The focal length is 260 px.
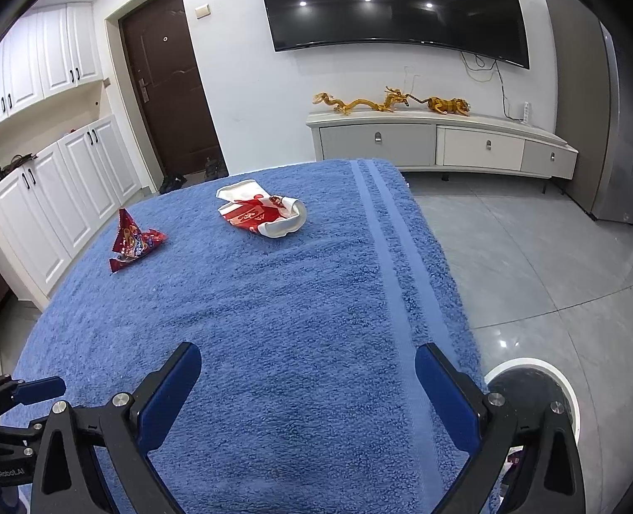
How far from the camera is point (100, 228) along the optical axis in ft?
5.04

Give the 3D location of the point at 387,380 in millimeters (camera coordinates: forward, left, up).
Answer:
(142, -45, -76)

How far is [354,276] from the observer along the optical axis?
0.21 meters

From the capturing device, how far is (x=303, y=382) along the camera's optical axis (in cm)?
15.0

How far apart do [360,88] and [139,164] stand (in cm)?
203.2

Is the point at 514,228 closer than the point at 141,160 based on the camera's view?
Yes

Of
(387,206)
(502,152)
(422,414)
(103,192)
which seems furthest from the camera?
(103,192)

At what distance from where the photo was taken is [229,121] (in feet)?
4.45

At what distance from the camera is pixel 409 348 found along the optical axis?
15.6 centimetres

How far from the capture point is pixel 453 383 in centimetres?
7.3

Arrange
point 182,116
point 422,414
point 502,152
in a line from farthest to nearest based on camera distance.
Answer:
point 182,116
point 502,152
point 422,414

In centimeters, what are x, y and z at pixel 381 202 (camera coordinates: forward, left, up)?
(29.9, -7.8, 6.6)

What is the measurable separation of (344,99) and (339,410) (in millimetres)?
1499

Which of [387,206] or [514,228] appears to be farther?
[514,228]

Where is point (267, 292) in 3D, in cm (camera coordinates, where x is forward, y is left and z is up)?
(21.5, 4.2, -3.0)

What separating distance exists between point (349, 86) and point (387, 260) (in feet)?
4.51

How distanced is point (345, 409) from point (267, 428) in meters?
0.05

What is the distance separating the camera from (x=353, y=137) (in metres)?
1.13

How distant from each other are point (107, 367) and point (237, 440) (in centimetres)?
15.6

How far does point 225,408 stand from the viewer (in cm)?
13.9

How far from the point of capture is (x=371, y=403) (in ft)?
0.43

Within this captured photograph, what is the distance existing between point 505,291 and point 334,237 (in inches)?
31.42

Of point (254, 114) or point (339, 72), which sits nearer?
point (339, 72)
